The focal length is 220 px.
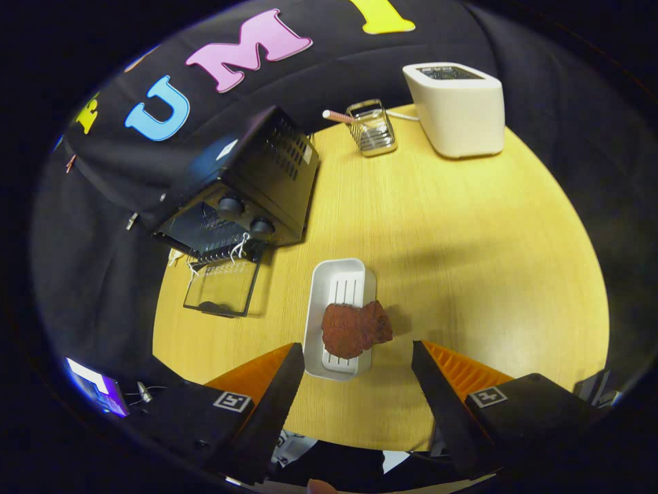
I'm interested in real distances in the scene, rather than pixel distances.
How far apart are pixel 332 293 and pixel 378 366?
0.407ft

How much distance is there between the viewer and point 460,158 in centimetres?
30.3

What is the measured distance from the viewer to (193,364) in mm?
409

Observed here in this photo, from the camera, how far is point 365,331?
0.642ft

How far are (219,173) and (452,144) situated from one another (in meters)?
0.33

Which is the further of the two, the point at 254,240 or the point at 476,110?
the point at 254,240

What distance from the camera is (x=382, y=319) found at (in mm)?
191

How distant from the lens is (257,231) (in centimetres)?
32.0

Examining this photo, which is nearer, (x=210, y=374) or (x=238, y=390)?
(x=238, y=390)

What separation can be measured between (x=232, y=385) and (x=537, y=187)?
412mm

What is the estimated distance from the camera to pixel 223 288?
1.488 ft

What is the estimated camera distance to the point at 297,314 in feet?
1.08

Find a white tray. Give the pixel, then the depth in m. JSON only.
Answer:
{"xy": [338, 281], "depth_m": 0.298}

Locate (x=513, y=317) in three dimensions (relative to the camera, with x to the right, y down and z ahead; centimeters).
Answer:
(19.6, 8.6, 17.0)

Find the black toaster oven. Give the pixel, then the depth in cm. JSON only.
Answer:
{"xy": [238, 192], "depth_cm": 26.3}

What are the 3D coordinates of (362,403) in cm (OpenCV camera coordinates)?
(3.4, 22.0, 21.1)

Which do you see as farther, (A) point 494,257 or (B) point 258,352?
(B) point 258,352

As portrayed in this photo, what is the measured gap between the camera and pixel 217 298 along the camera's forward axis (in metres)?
0.45

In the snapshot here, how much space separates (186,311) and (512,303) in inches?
27.60
